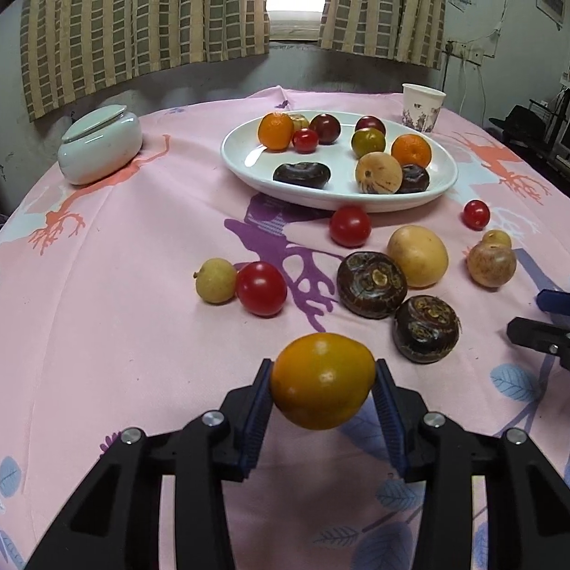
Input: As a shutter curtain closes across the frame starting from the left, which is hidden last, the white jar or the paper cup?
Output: the paper cup
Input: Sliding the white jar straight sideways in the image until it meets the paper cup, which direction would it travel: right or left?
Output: right
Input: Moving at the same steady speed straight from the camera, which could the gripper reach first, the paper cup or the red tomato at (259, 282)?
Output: the red tomato
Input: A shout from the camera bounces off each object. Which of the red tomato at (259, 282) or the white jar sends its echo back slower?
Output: the white jar
